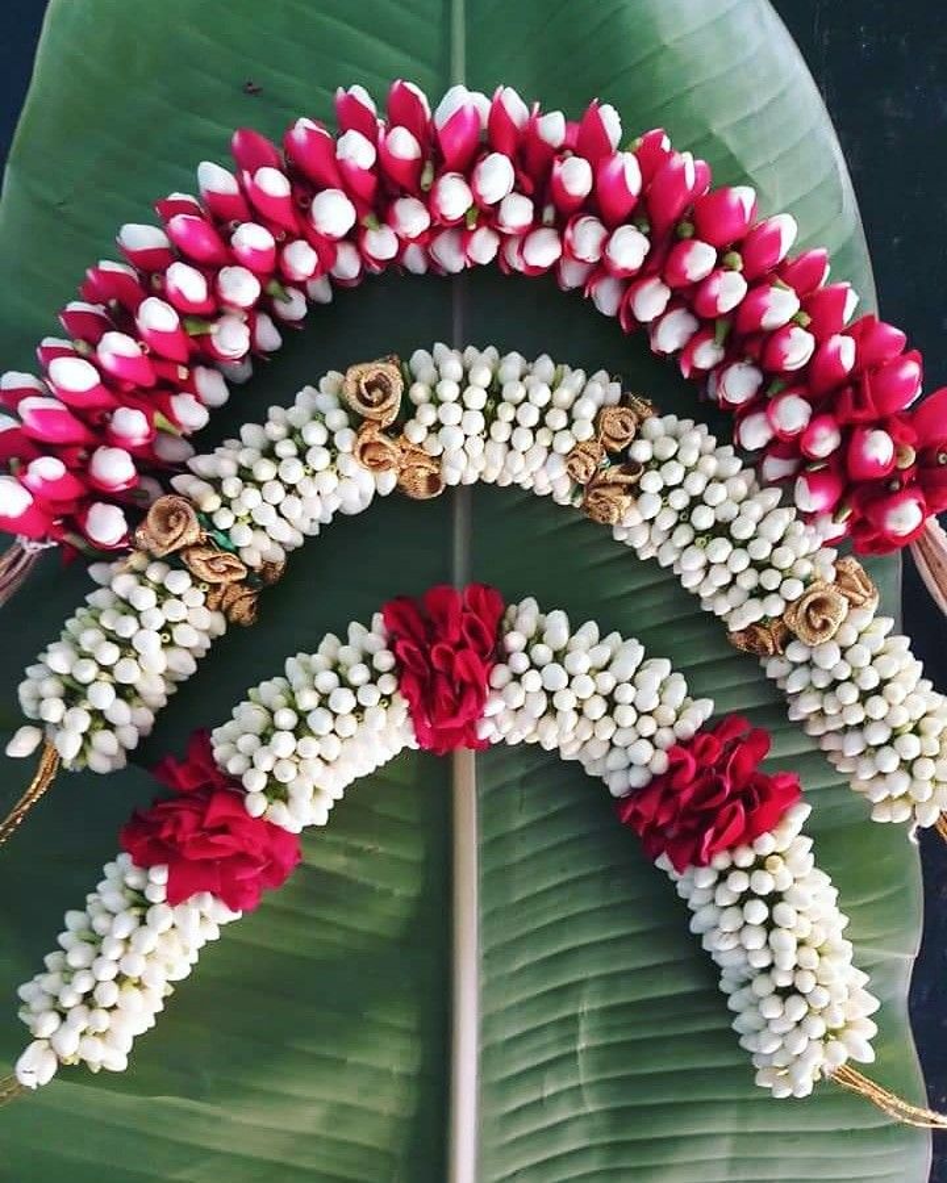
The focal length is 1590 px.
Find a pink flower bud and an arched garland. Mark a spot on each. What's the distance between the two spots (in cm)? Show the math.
Pink flower bud: pixel (458, 128), depth ≈ 50.3 cm
Arched garland: pixel (450, 710), depth ≈ 51.8 cm
Gap in the image plane ≈ 18.5 cm
Depth gap = 51.8 − 50.3 = 1.5 cm
Total distance = √(gap in the image plane² + depth gap²) = √(18.5² + 1.5²) = 18.6 cm
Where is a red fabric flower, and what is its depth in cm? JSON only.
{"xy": [710, 797], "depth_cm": 52.5}
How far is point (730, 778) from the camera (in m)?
0.525
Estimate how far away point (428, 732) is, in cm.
52.5
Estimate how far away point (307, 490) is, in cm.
52.1
